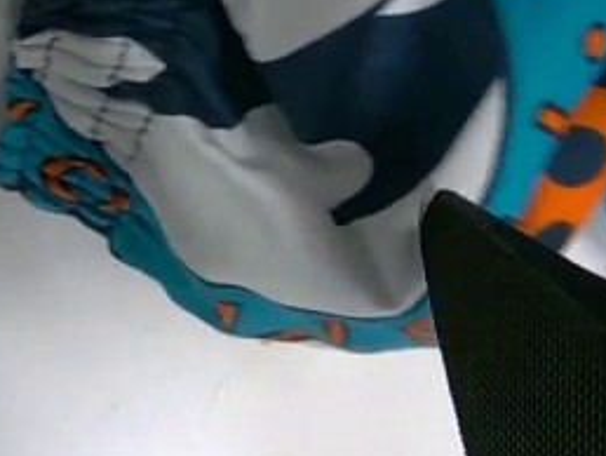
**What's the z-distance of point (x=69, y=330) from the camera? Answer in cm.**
22.7 centimeters

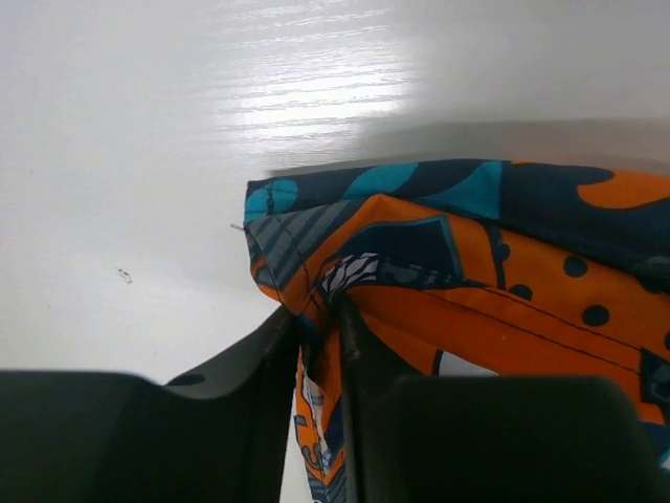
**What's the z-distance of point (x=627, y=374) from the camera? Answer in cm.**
11.4 centimeters

